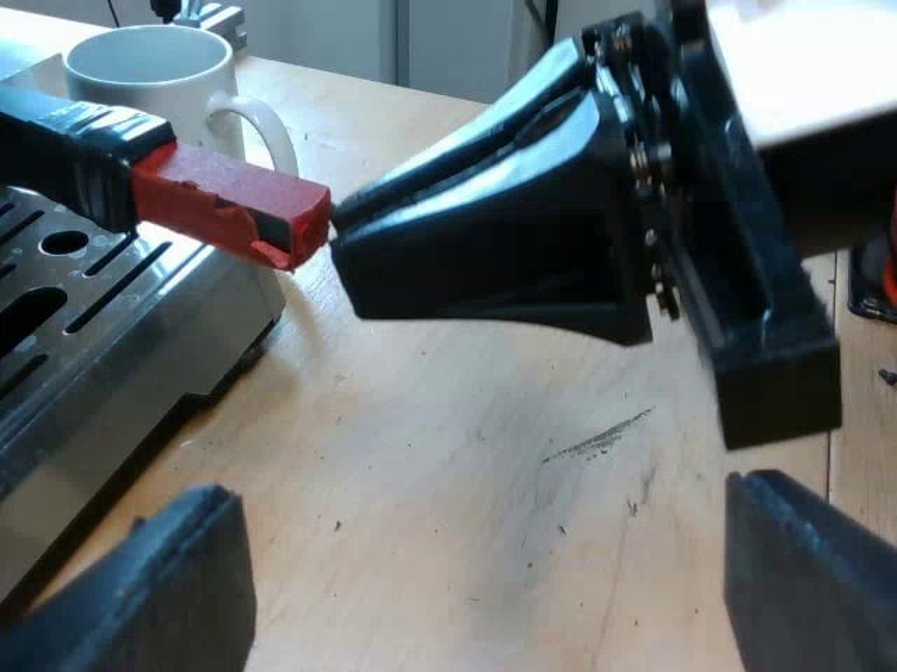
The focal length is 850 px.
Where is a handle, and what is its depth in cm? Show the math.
Pixel: (254, 111)
Endpoints: (216, 92), (295, 157)
Size in the image = √((295 - 216)² + (157 - 92)²) = 102 px
True size ≈ 4.9 cm
Distance = focal length × true size / size in the image = 850 × 4.9 / 102 = 40.8 cm
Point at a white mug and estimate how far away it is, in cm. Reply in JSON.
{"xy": [163, 70], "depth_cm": 46.1}
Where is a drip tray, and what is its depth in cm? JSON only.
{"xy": [122, 325], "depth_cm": 31.8}
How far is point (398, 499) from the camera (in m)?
0.334
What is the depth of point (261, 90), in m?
0.628
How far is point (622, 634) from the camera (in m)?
0.293
